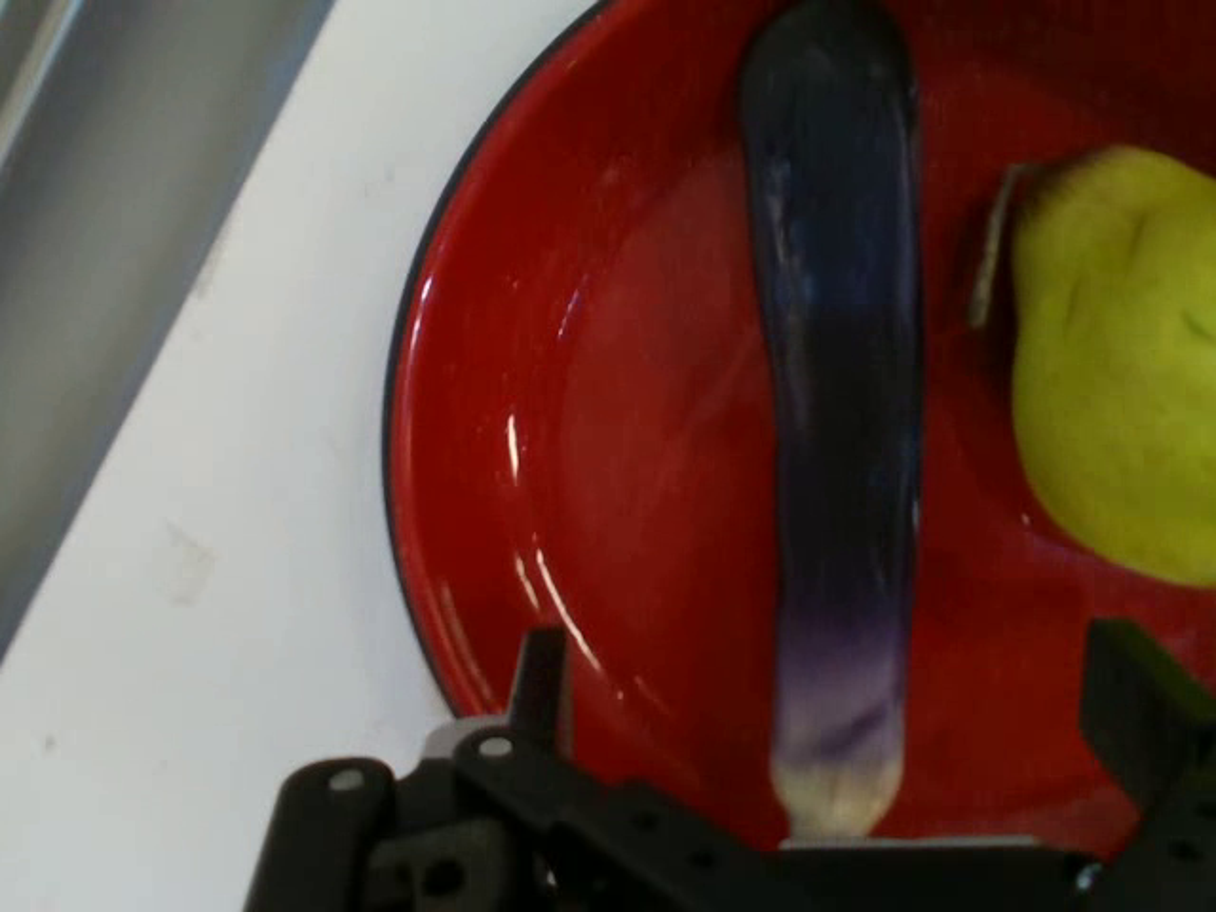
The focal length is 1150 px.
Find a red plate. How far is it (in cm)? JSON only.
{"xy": [608, 475], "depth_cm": 29.9}
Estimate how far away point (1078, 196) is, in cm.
23.8
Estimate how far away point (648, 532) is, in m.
0.297
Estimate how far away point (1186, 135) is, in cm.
26.4
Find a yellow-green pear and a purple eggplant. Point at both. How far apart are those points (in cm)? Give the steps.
Yellow-green pear: pixel (1121, 361), depth ≈ 20.9 cm
Purple eggplant: pixel (835, 380), depth ≈ 25.1 cm
Offset in the image plane ≈ 4.3 cm
Depth offset = 25.1 − 20.9 = 4.2 cm
Total distance = √(offset in the image plane² + depth offset²) = √(4.3² + 4.2²) = 6.0 cm
